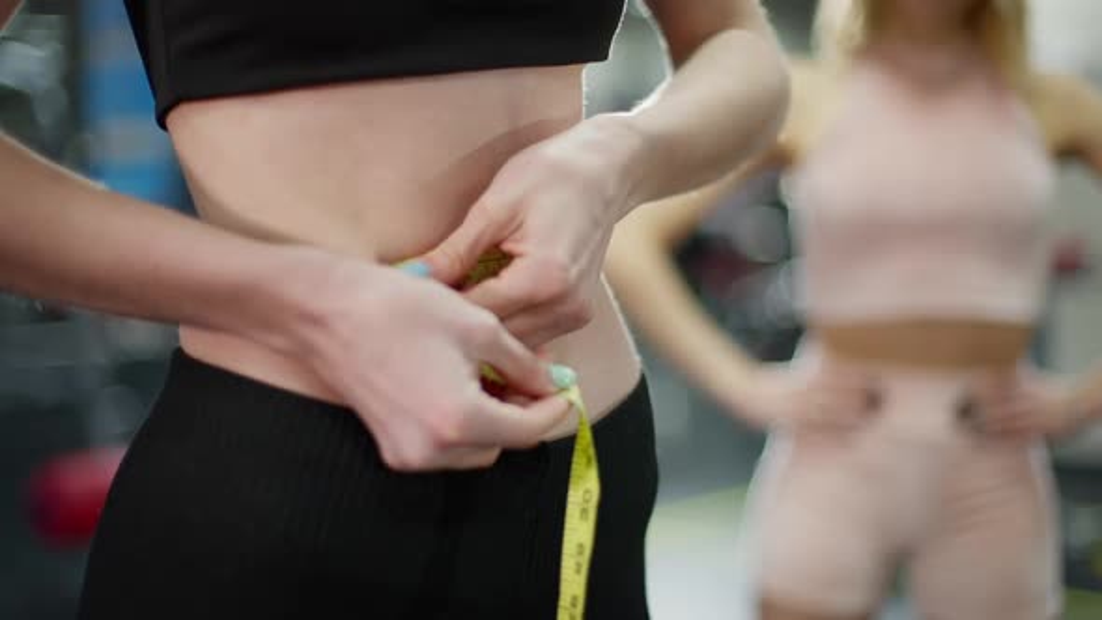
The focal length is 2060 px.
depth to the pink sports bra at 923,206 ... 2.27 meters
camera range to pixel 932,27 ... 2.33 meters
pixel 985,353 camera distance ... 2.31 meters
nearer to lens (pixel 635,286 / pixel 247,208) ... Pixel 247,208
